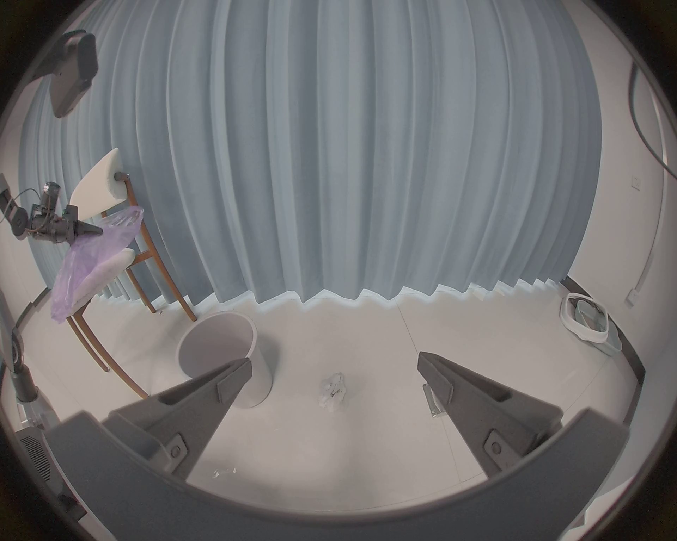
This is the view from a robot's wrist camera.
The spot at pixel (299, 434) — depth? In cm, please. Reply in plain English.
The z-distance from the camera to the spot at pixel (299, 434) is 39.1 centimeters.
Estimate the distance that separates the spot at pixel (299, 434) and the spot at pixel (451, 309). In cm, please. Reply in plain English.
The segment joining the spot at pixel (299, 434) and the spot at pixel (451, 309) has a length of 79.2 centimeters.
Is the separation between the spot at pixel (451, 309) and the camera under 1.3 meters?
Yes
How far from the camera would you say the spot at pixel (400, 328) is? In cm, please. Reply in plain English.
Along the camera's viewing axis, the spot at pixel (400, 328) is 70.7 centimeters out.
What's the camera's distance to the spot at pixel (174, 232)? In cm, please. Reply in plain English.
Relative to the camera, the spot at pixel (174, 232) sits at a depth of 60.4 centimeters.
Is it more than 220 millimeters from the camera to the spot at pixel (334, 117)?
Yes
